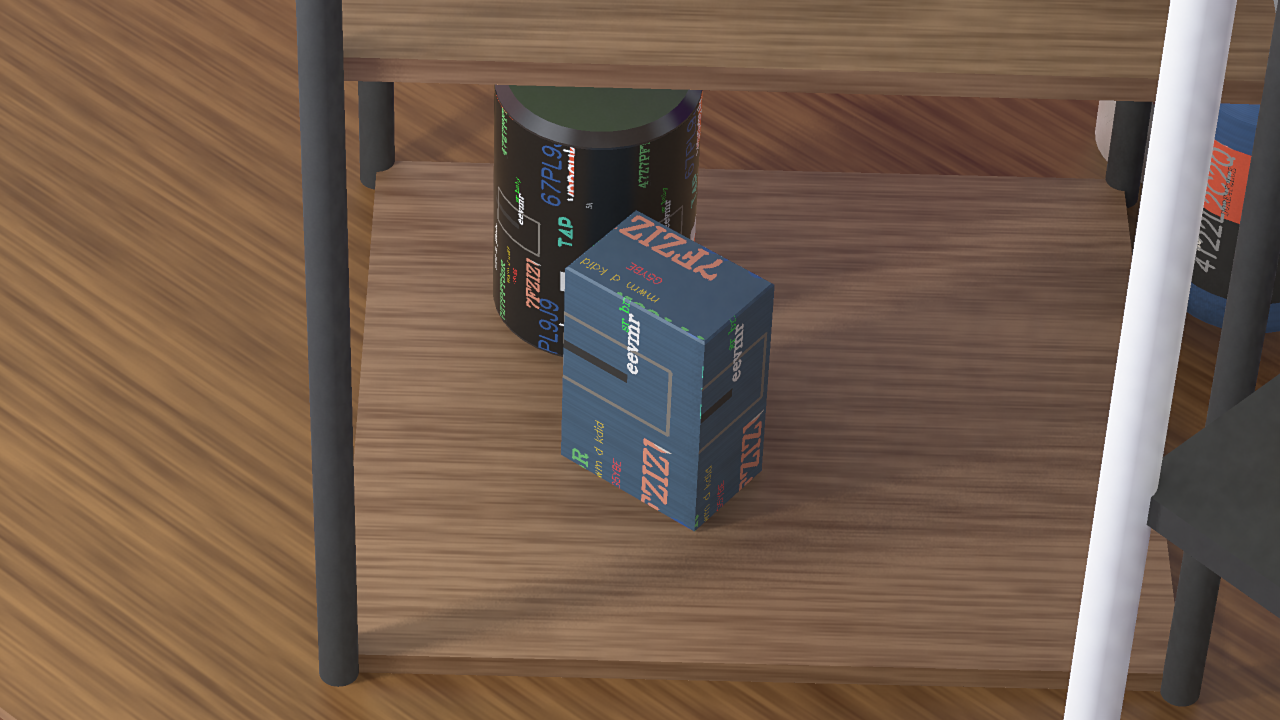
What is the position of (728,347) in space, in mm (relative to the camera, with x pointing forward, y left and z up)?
(1415, -30, 4)

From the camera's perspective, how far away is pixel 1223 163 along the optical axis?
4.956 ft

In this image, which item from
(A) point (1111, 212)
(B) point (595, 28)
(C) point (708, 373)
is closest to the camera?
(B) point (595, 28)

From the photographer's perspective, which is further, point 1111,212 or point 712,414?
point 1111,212

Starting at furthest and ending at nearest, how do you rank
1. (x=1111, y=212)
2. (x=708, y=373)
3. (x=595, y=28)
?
1. (x=1111, y=212)
2. (x=708, y=373)
3. (x=595, y=28)

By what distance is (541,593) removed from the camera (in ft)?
4.717

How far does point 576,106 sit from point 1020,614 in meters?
0.236

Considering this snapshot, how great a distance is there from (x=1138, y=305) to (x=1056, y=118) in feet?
1.974

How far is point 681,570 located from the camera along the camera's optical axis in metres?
1.448

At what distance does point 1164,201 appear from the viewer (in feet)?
3.365

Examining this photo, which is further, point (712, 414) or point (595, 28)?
point (712, 414)

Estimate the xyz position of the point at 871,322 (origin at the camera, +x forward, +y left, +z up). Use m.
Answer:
(1.543, -0.086, 0.014)

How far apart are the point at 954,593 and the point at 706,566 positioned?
0.285 feet

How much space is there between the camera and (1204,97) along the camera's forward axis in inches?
39.47

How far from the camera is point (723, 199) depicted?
5.221ft

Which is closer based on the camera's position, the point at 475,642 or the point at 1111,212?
the point at 475,642

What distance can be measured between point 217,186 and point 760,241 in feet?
0.695

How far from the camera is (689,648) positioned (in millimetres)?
1421

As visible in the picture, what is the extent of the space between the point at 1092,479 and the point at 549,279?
0.681 feet

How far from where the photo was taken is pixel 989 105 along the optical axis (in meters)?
1.651

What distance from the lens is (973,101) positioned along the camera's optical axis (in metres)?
1.653

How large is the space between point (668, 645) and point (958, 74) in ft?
0.895

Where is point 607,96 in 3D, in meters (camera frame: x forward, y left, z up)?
(1.462, 0.011, 0.093)
